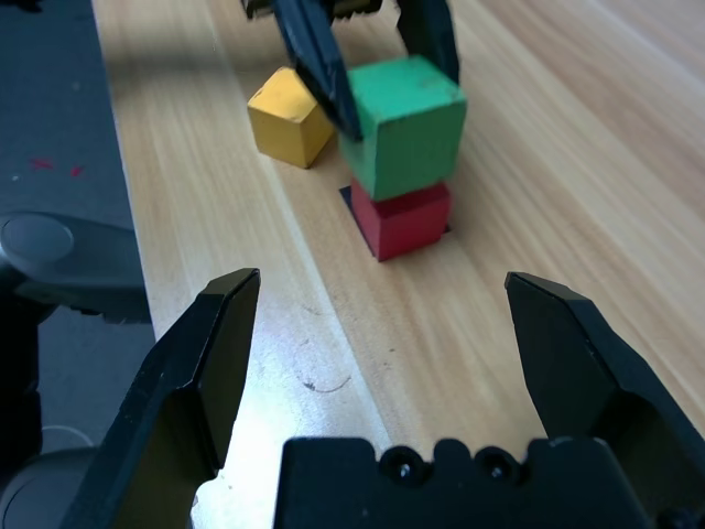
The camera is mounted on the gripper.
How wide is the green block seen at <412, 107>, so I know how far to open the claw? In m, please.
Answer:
About 0.057 metres
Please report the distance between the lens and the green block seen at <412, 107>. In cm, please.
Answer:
About 16.3 centimetres
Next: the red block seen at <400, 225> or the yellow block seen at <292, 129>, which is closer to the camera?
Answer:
The red block
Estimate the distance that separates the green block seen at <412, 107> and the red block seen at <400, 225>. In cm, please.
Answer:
About 6.8 centimetres
